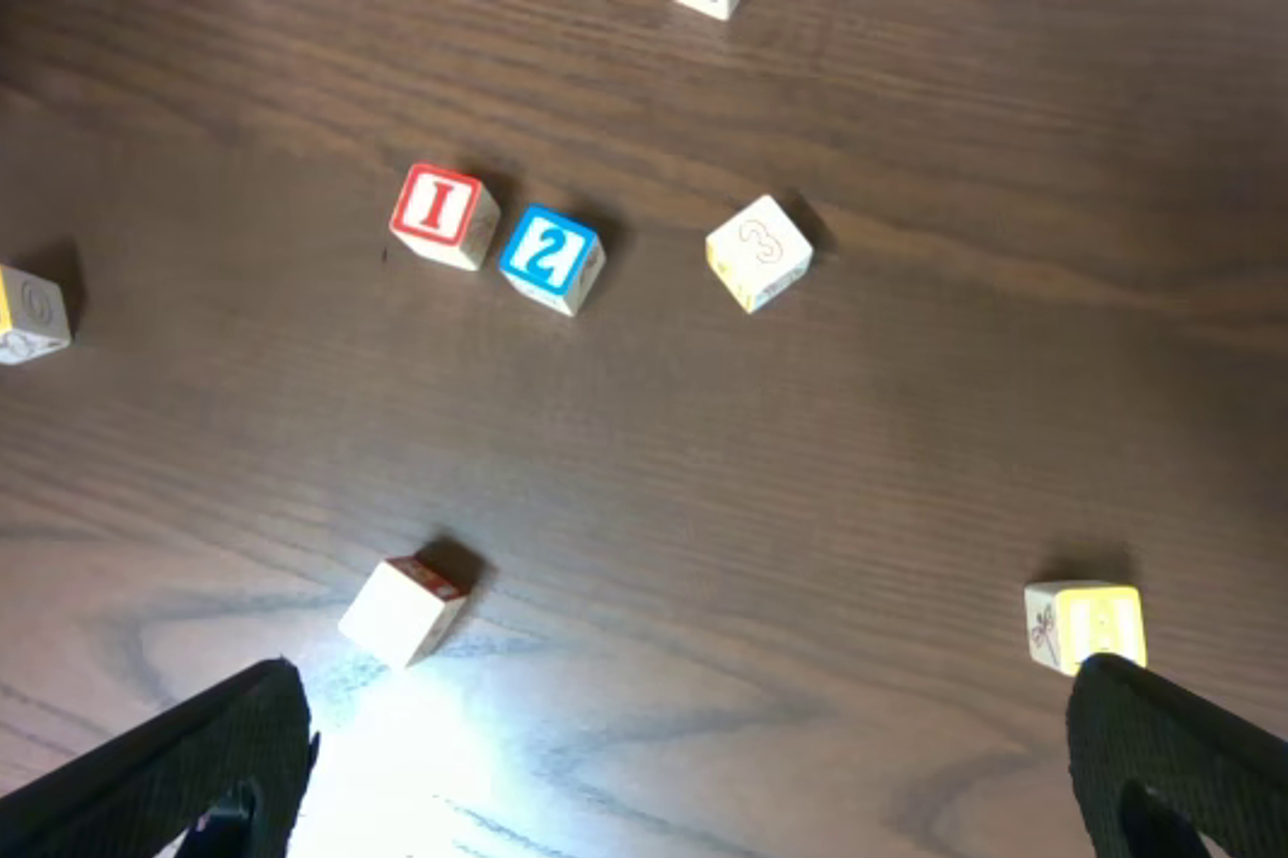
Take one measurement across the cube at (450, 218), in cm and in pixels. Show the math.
Physical size ≈ 3.9 cm
Edge pixels: (400, 201), (494, 233)
Size in the image = √((494 − 400)² + (233 − 201)²) = 99 px
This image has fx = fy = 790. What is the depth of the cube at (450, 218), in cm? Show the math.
Depth = focal length × physical size / size in the image = 790 × 3.9 / 99 = 31.1 cm
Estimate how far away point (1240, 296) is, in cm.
32.1
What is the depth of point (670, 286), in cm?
33.3
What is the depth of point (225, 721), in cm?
7.9
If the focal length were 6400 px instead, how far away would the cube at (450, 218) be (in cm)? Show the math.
Depth = focal length × physical size / size in the image = 6400 × 3.9 / 99 = 252.1 cm
